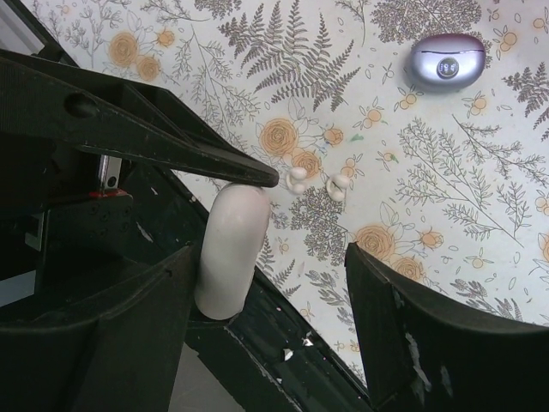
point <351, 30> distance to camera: 33.0 centimetres
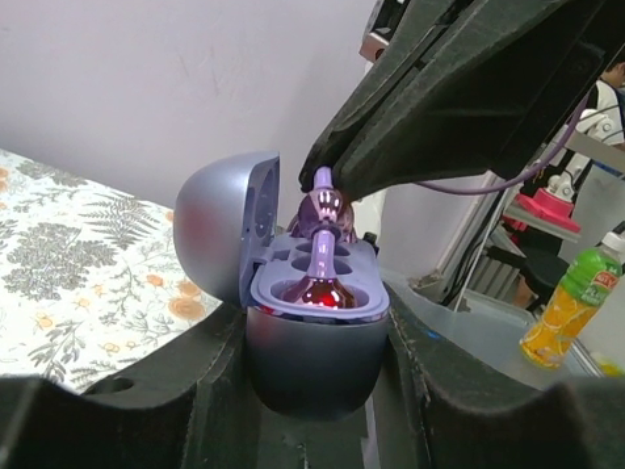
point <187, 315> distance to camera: 54.9 centimetres
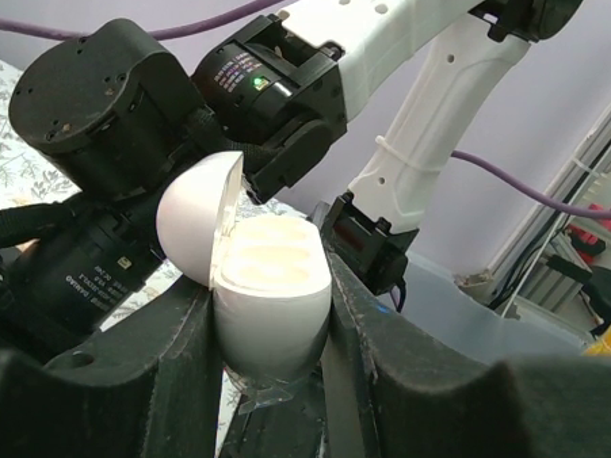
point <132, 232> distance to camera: 24.5 centimetres
